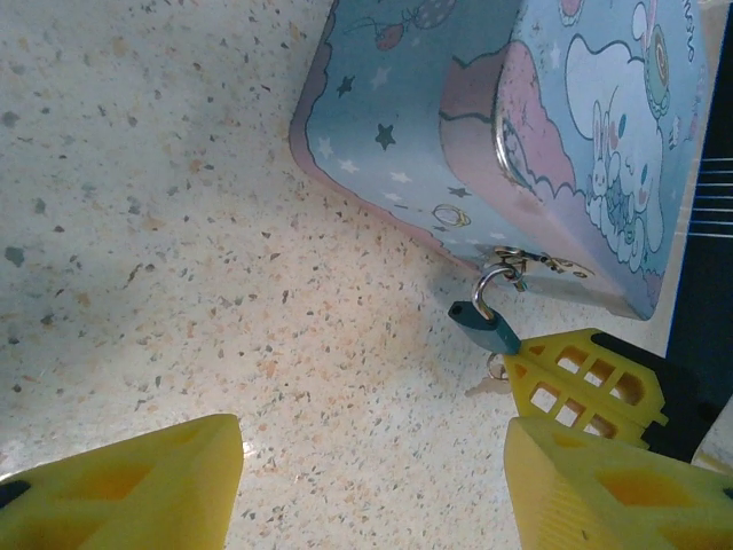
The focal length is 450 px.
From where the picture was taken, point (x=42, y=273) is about 10.0 centimeters away.
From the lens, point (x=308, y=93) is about 13.6 centimeters away.
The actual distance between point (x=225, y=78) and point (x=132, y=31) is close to 2.5 centimeters.
